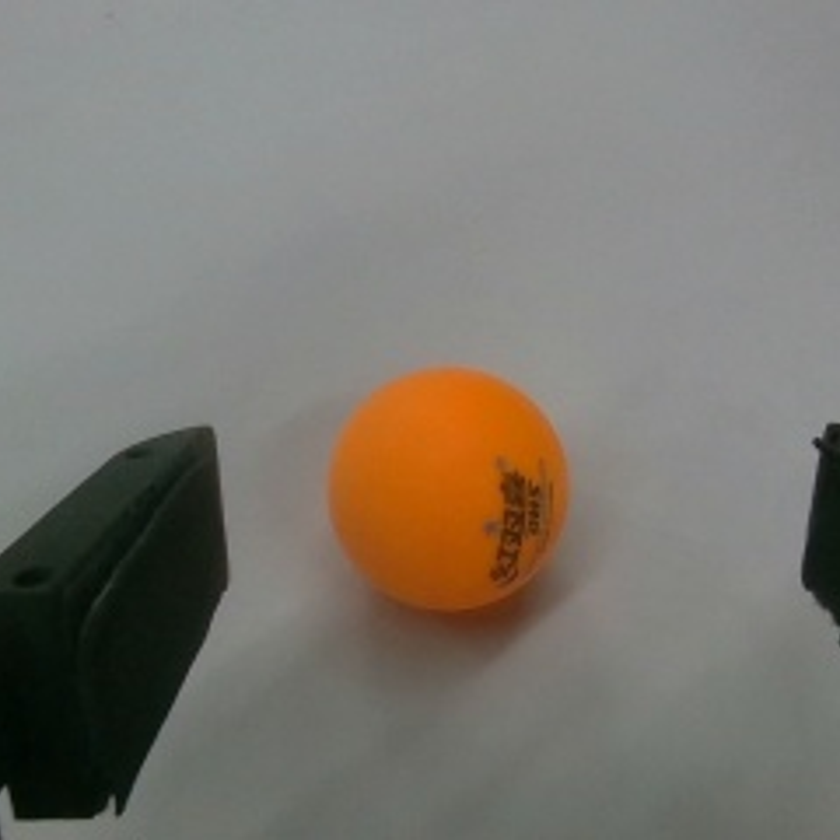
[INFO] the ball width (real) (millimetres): 37
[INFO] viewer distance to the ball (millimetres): 110
